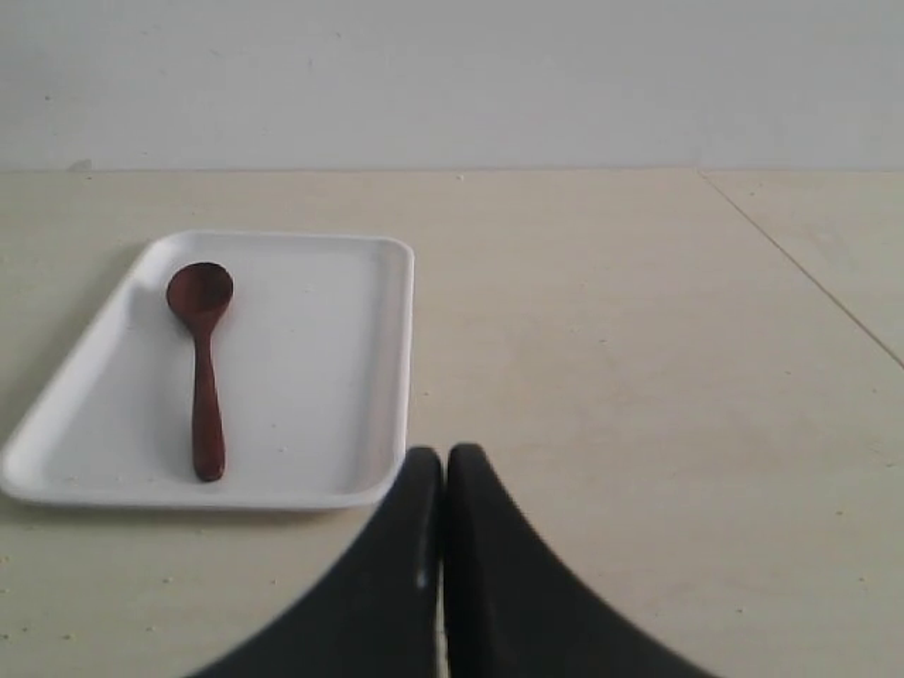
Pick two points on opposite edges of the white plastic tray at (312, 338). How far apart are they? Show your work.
Actual size ≈ 19.5 cm
Edges: (63, 365), (408, 378)
Size in the image = √((408 - 63)² + (378 - 365)²) = 345 px
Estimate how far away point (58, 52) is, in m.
0.58
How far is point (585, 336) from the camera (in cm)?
46.2
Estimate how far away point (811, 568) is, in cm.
32.2
